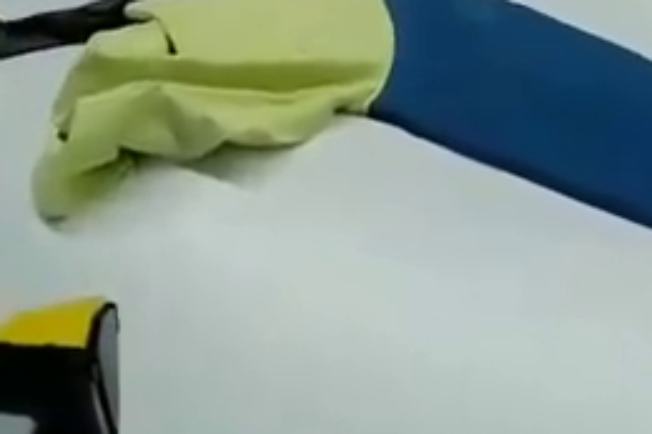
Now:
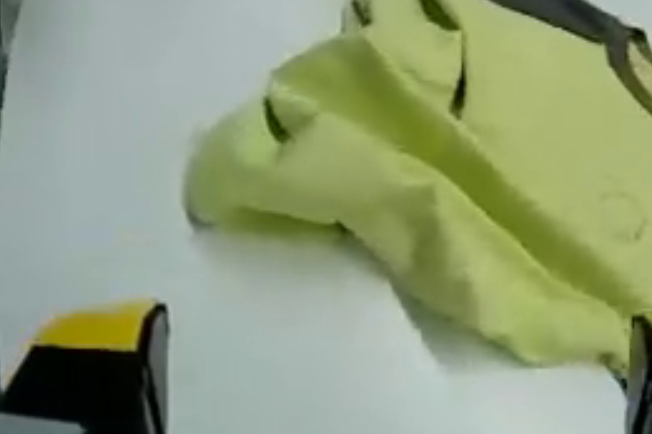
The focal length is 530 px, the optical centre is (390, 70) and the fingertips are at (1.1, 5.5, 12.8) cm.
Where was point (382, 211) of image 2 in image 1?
[137, 119]
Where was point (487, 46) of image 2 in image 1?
[178, 15]
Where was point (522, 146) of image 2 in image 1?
[228, 49]
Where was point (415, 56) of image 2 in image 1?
[126, 43]
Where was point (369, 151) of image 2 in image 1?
[111, 95]
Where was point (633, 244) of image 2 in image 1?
[333, 44]
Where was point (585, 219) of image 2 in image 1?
[290, 51]
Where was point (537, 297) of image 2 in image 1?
[276, 107]
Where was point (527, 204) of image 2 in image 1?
[240, 65]
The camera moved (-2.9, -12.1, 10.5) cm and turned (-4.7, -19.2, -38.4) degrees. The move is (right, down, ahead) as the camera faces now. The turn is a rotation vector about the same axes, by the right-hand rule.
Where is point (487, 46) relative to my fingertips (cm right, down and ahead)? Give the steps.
Same point in image 1: (178, 15)
Lens distortion: too large to triangulate
Estimated depth ≈ 34.8 cm
Right of the camera = (x − centre x) × depth ÷ focal length = (487 − 390) × 34.8 ÷ 530 = 6.4 cm
Down from the camera = (y − centre y) × depth ÷ focal length = (46 − 70) × 34.8 ÷ 530 = -1.6 cm
From the fingertips = (right, down, depth) − fingertips = (6.4, -1.6, 34.8) − (1.1, 5.5, 12.8) = (5.3, -7.1, 22.0) cm
If I closed now, would that point be between the fingertips? no
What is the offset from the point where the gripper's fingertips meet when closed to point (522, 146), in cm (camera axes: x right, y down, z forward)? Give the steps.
Same point in image 1: (228, 49)
Lens distortion: small
With the camera's turn undone = (228, 49) rotated by (4.7, 19.2, 38.4) degrees = (458, -28)
Disparity in y = -28 − 146 = -174 px
Pixels from centre = -28 − 70 = -98 px
Depth = (focal length × move down − pixels from centre × move ahead) ÷ disparity = (530 × (-12.1) − (-98) × 10.5) ÷ (-174) = (-6413 − (-1029)) ÷ (-174) = -5384 ÷ (-174) = 30.9 cm
Right of the camera ≈ 8.0 cm
Down from the camera ≈ 4.6 cm
From the fingertips = (right, down, depth) − fingertips = (8.0, 4.6, 30.9) − (1.1, 5.5, 12.8) = (6.9, -0.9, 18.1) cm
If I closed now, would that point be between the fingertips? no
